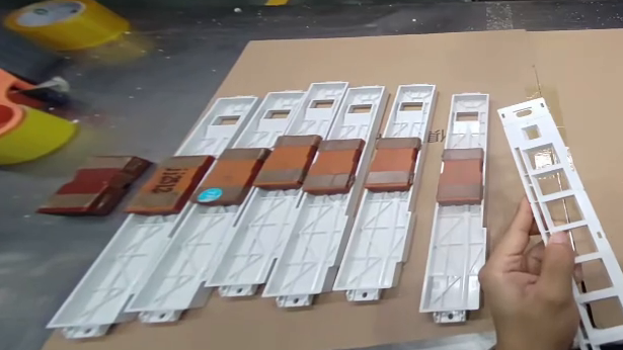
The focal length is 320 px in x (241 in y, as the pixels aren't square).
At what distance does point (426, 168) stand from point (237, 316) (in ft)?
0.752

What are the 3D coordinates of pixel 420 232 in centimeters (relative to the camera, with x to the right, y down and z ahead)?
(9.0, 8.2, 35.5)

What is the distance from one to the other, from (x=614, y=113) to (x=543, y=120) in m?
0.196

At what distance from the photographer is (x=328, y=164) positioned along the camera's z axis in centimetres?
43.1

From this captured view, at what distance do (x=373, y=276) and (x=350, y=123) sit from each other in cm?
24.8

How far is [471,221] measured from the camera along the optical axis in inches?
12.93

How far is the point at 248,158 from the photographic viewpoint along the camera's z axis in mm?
481

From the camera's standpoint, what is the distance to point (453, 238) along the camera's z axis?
330mm

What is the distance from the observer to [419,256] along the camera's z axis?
1.131ft

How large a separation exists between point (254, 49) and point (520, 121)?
51.3 cm

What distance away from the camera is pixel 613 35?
0.346 m

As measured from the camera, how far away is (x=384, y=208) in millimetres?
385

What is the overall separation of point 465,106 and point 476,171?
0.452ft

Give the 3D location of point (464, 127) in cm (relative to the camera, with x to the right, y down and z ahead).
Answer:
(15.1, -7.1, 38.9)

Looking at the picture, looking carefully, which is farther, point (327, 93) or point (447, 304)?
point (327, 93)

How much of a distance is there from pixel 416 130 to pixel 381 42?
255mm

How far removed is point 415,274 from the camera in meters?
0.340

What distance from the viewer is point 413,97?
0.453 meters

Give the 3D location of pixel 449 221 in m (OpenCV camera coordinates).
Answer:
(0.115, 0.069, 0.340)
